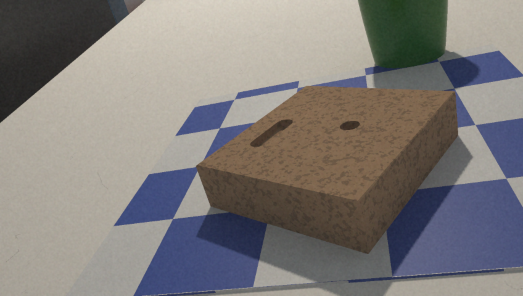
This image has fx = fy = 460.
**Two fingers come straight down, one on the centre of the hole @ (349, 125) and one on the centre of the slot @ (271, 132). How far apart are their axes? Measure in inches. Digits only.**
2

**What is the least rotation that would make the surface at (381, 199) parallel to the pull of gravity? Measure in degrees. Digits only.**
0

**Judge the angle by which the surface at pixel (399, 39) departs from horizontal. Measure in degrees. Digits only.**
83

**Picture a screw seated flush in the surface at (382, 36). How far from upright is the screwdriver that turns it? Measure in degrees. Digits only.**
84

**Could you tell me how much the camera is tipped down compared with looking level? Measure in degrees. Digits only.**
26

